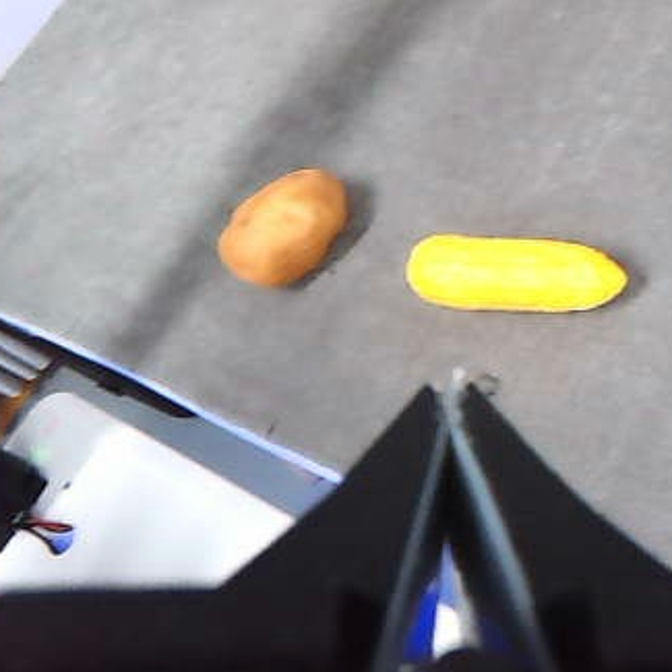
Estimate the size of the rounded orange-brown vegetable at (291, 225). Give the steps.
True size ≈ 9.2 cm
Edge pixels: (229, 267), (344, 190)
Size in the image = sqrt((344 - 229)^2 + (267 - 190)^2) = 138 px
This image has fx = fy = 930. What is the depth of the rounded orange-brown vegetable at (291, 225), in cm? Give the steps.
Distance = focal length * true size / size in the image = 930 * 9.2 / 138 = 62.0 cm
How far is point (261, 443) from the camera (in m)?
0.592
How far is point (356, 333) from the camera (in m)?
0.601
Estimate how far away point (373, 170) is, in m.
0.671
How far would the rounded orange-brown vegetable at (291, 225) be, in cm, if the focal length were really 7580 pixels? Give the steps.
Distance = focal length * true size / size in the image = 7580 * 9.2 / 138 = 505.3 cm
